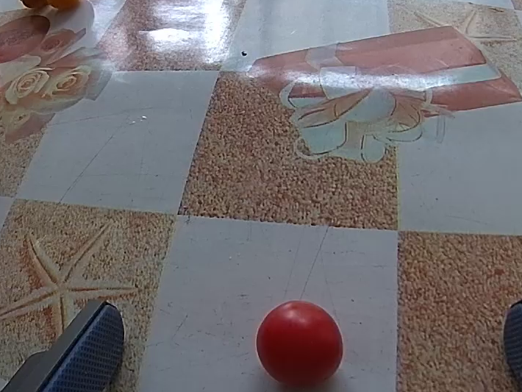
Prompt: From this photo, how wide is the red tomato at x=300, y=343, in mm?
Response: 19mm

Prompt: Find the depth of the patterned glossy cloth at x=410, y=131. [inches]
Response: 6.0in

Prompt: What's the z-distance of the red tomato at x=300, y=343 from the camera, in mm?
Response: 95mm

